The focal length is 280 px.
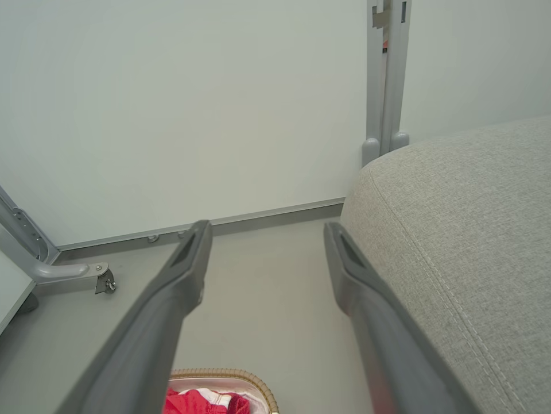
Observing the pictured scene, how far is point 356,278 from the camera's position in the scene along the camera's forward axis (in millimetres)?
84

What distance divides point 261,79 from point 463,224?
470 mm

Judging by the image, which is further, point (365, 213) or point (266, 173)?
point (266, 173)

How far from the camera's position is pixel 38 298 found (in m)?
0.79

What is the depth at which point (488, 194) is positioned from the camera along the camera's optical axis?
301mm

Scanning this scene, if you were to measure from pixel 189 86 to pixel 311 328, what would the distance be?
57.0 centimetres

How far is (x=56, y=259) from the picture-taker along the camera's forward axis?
86.4 centimetres

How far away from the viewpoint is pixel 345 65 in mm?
584

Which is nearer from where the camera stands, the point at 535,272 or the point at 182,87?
the point at 535,272

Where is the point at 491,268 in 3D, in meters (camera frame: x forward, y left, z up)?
(0.245, -0.183, -0.052)

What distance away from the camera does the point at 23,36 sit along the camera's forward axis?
49.2cm

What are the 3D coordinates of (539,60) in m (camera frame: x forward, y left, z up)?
(0.579, -0.545, 0.301)

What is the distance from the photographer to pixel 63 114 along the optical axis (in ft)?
1.96

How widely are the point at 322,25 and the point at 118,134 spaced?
19.94 inches

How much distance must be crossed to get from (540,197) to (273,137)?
0.50m

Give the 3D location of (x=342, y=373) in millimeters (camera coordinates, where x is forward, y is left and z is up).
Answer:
(501, -119, -294)

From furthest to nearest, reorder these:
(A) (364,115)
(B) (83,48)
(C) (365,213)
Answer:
(A) (364,115)
(B) (83,48)
(C) (365,213)

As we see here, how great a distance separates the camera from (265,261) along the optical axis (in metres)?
0.75

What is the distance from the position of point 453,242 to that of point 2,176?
3.267 ft

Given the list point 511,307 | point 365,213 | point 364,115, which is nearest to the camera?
point 511,307

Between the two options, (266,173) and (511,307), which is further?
(266,173)

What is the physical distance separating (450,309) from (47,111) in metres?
0.81

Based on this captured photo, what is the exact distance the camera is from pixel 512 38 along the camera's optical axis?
0.55 metres
